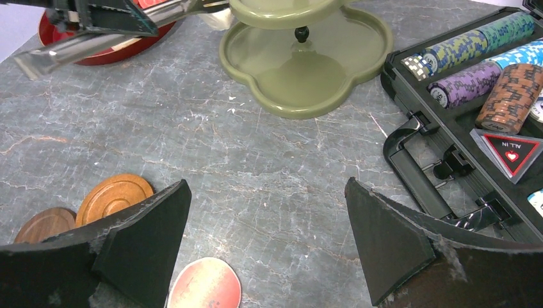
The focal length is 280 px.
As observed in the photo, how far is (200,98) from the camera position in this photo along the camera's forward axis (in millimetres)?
446

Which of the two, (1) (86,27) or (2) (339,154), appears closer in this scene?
(1) (86,27)

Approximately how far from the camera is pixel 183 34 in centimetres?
52.5

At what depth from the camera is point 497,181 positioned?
278 mm

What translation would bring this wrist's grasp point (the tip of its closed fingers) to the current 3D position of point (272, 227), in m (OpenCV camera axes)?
(0.004, 0.071, 0.188)

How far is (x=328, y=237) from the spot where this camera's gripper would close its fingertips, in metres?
0.203

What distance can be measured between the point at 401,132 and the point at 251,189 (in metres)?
0.200

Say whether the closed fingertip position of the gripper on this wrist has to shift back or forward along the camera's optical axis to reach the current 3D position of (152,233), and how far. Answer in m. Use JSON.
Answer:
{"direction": "back", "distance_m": 0.049}

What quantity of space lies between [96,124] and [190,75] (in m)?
0.173

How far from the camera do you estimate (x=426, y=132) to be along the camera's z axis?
324 mm

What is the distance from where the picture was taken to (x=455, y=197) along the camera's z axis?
32.0 cm

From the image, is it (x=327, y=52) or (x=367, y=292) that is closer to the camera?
(x=367, y=292)

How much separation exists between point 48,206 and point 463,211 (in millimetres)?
542

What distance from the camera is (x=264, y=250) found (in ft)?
1.069

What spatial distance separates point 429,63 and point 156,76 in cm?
42.6

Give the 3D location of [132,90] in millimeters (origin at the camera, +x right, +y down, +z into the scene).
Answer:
(-238, -112, 475)

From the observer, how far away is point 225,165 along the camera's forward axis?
0.384 metres

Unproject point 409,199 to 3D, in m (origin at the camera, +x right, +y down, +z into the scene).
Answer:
(0.168, 0.053, 0.331)

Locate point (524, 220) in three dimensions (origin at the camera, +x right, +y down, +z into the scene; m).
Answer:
(0.241, 0.062, 0.260)

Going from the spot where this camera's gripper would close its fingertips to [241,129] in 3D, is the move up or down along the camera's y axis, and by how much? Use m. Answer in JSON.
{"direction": "up", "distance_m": 0.055}

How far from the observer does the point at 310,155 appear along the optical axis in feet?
1.230

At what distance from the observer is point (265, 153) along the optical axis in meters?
0.386

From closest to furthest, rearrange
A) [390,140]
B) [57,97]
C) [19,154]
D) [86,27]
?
[86,27], [390,140], [19,154], [57,97]

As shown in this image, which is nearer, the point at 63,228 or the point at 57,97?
the point at 63,228

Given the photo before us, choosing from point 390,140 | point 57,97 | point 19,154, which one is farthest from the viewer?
point 57,97

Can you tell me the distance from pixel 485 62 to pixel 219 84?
1.192ft

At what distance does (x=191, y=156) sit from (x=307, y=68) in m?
0.224
